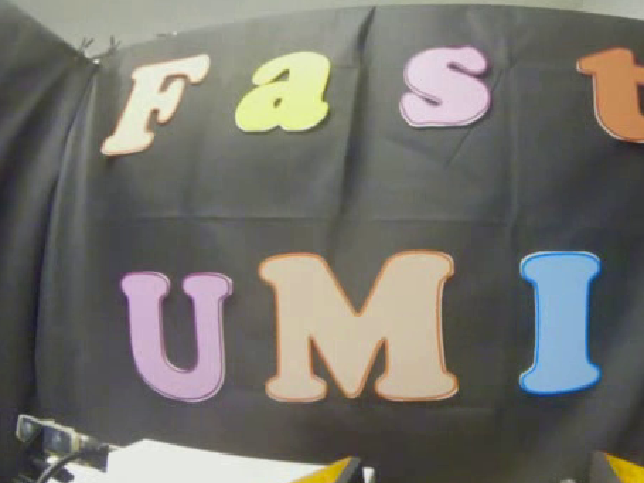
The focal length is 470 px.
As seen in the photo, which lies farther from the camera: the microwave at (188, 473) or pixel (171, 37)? Pixel (171, 37)
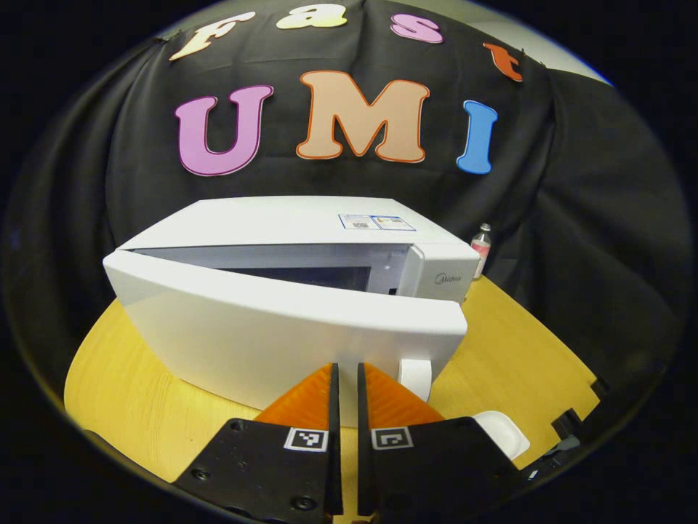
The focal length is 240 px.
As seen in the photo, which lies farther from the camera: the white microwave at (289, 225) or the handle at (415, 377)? The white microwave
